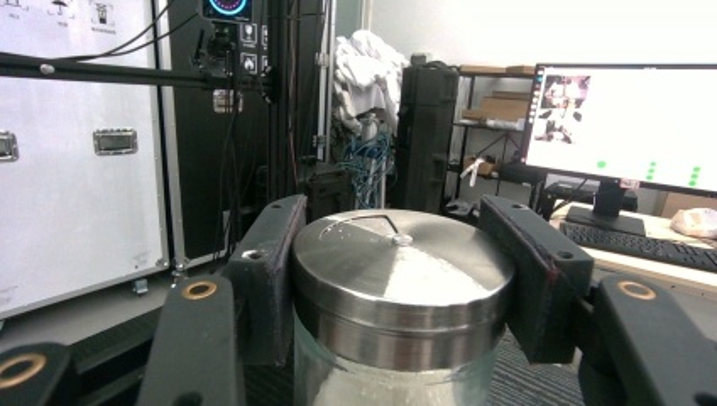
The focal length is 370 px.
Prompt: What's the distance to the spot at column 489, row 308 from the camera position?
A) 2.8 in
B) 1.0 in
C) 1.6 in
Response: A)

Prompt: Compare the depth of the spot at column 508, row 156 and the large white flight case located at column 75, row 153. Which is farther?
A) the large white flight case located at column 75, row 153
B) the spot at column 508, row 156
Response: B)

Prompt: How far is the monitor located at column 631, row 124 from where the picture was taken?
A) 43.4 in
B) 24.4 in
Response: A)

